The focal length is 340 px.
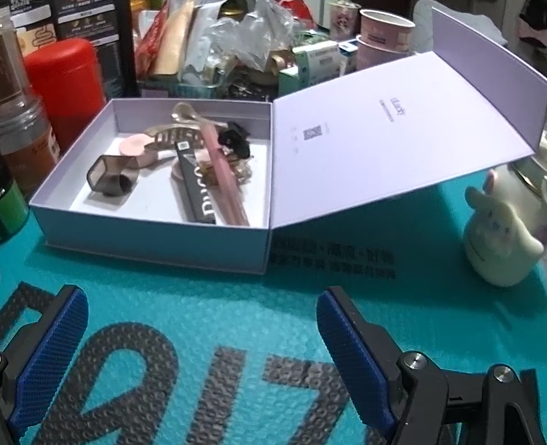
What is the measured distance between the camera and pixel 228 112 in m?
0.427

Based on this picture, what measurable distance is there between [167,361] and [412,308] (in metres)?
0.213

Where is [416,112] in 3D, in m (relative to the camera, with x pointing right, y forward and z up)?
(0.136, 0.287, 0.096)

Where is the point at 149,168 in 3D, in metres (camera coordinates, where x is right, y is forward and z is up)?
(-0.150, 0.391, 0.065)

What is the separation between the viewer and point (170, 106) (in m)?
0.421

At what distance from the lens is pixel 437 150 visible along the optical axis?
247 mm

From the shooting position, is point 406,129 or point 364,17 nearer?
point 406,129

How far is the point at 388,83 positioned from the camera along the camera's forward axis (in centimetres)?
34.1

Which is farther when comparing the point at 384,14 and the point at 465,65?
the point at 384,14

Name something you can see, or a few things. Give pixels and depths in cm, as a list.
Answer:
- smoky translucent square hair clip (113, 177): 33.6 cm
- shallow lilac cardboard box (154, 246): 28.2 cm
- long black carton (196, 188): 32.7 cm
- teal bubble-textured mat (265, 316): 27.4 cm
- round pink compact (132, 146): 38.5 cm
- pink stick (227, 182): 33.6 cm

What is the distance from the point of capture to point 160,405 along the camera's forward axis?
0.210m

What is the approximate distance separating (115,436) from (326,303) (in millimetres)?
185

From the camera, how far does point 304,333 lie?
0.872 ft

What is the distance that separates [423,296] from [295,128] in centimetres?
21.0

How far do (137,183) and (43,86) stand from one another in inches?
6.67

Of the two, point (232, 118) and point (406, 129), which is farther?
point (232, 118)

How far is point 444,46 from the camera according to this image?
1.063 feet

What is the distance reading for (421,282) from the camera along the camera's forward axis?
1.019 feet
